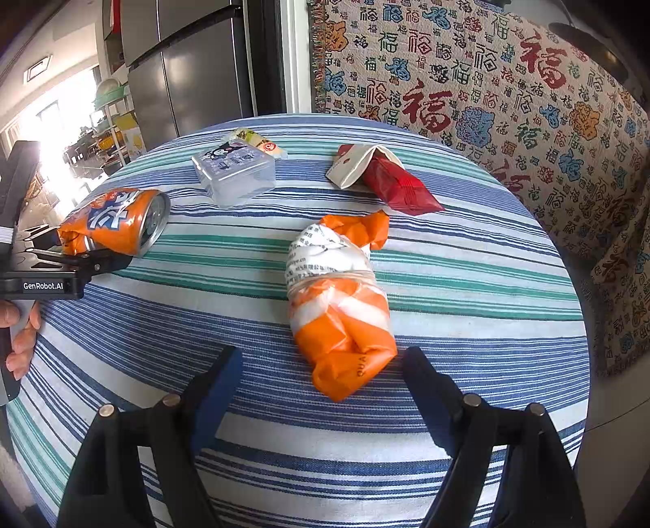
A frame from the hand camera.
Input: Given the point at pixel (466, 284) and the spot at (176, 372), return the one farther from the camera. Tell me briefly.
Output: Farther: the point at pixel (466, 284)
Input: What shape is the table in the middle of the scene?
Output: The table looks round.
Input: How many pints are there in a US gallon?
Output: There are 8 pints in a US gallon.
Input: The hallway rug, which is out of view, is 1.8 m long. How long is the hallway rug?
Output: 1.8 m
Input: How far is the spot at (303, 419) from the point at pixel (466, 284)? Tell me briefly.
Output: Close to 124mm.
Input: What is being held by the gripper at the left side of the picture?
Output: A drink can
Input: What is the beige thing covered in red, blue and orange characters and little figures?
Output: A patterned cloth
